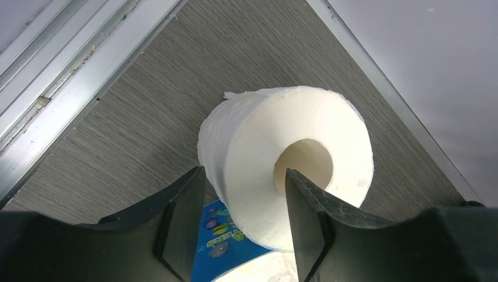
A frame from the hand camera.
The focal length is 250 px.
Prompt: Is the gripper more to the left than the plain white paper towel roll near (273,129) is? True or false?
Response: True

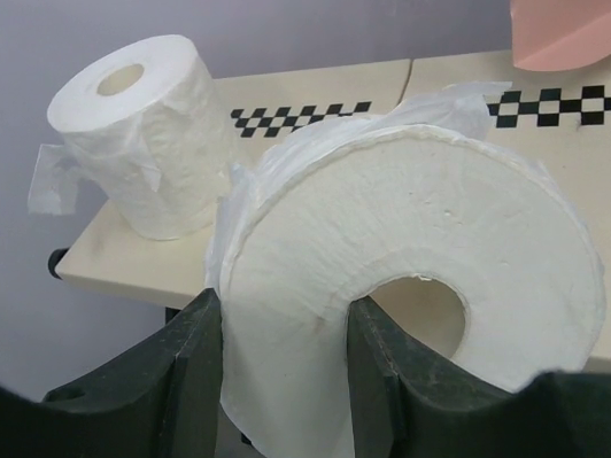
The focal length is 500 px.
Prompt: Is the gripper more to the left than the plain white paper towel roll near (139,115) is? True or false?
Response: False

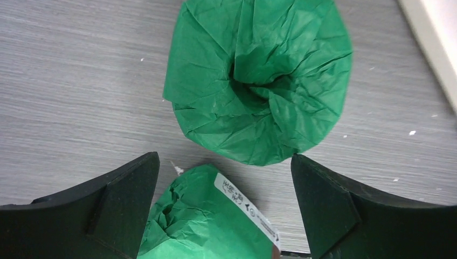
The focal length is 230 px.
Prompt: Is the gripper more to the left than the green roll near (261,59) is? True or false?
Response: True

